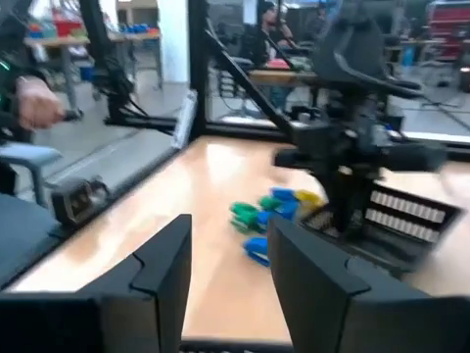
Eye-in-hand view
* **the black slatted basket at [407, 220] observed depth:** 378 mm
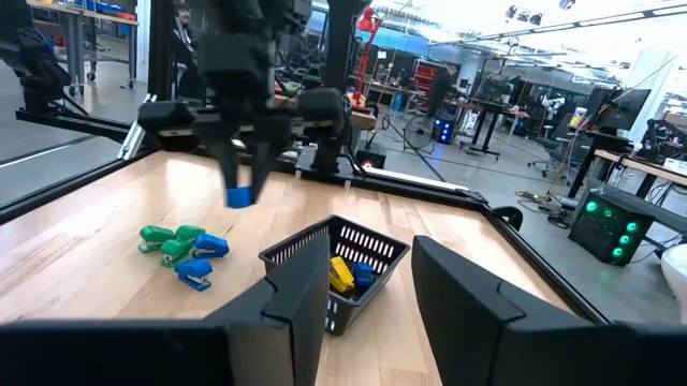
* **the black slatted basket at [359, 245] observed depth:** 449 mm
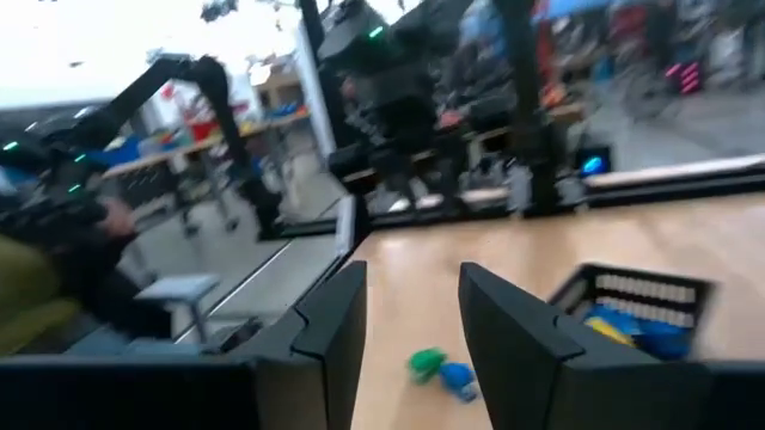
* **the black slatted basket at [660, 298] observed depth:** 358 mm
